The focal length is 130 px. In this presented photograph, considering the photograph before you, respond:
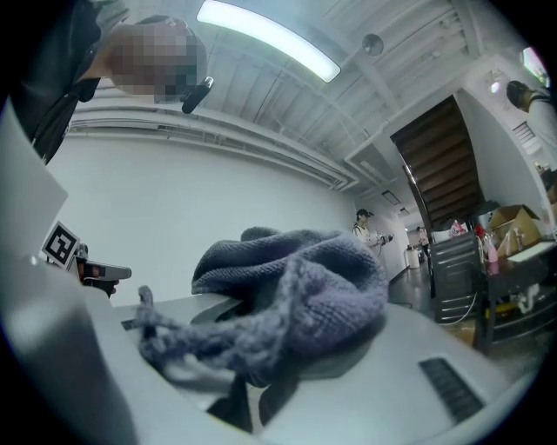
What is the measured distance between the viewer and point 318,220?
1.983 metres

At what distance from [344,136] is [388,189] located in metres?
2.061

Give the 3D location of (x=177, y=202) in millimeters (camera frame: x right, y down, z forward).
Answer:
(-1014, -166, 1054)

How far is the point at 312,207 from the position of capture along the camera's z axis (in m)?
2.005

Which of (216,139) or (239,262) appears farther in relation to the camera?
(216,139)

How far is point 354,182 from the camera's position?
2.247 m

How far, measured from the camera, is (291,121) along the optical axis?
4.877 feet

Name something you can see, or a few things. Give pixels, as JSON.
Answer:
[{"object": "cloth", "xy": [291, 291]}]

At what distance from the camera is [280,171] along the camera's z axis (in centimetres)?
190.3

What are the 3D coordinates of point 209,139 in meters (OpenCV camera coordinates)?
(-0.914, -1.006, 1.355)

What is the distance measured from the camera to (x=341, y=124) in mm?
1511

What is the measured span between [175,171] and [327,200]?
7.489 feet

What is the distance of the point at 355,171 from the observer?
7.127ft

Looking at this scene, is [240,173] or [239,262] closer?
[239,262]

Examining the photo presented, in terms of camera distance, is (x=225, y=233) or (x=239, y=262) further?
(x=225, y=233)

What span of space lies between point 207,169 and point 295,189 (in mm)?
1224

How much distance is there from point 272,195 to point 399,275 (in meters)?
4.665

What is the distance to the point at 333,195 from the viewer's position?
2456 mm
